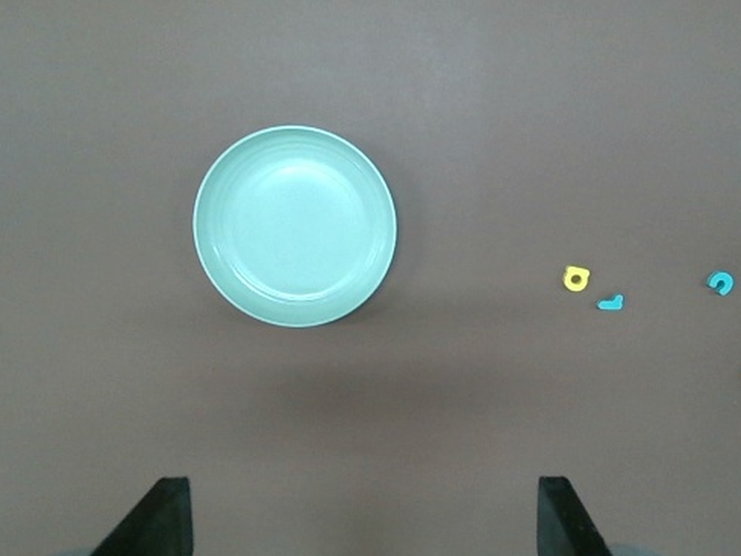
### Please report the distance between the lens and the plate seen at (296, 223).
59.1 centimetres

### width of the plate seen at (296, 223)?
19.7 centimetres

